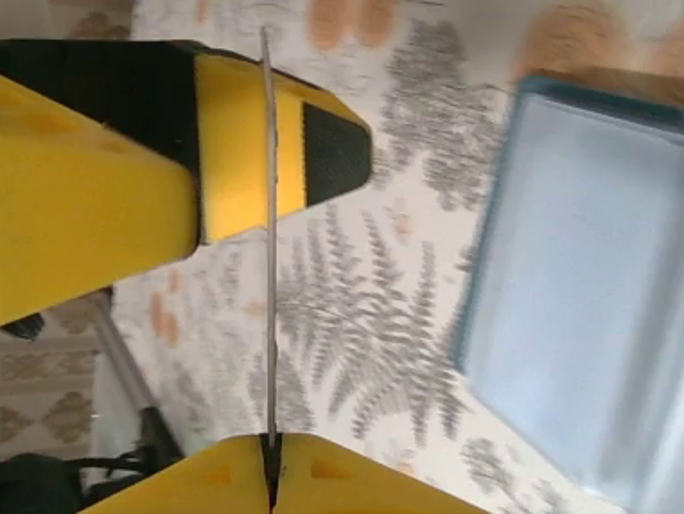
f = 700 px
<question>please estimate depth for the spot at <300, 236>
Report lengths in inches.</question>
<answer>Roughly 14.0 in.</answer>
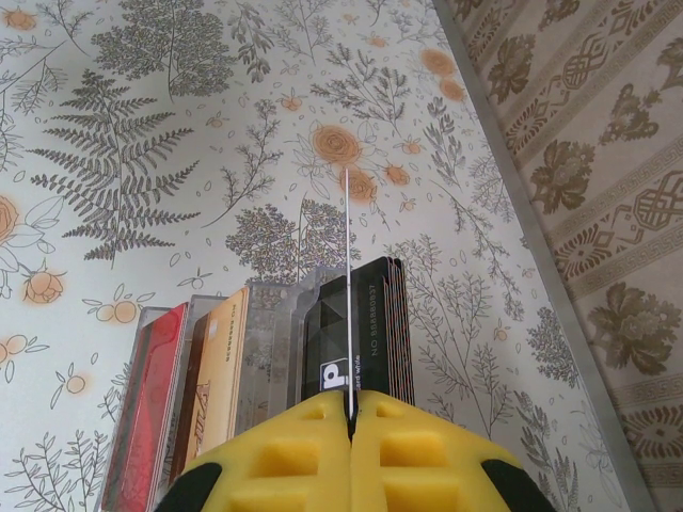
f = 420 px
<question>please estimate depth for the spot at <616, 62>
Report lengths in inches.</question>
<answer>Roughly 12.5 in.</answer>
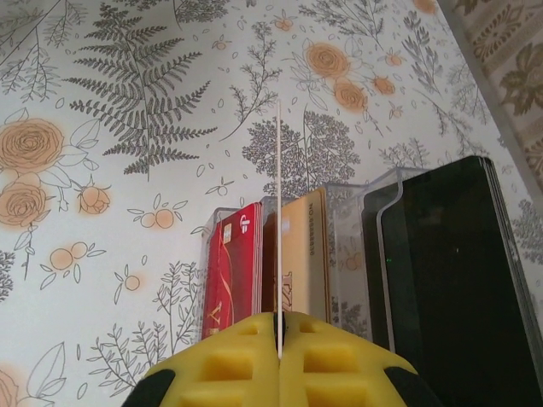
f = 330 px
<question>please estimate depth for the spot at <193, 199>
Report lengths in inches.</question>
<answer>Roughly 8.7 in.</answer>
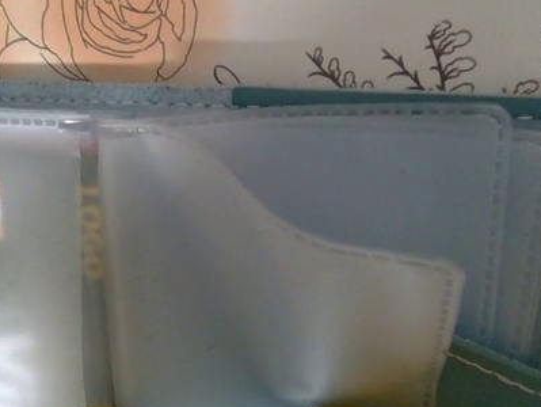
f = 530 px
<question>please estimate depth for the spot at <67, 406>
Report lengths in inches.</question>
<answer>Roughly 3.6 in.</answer>
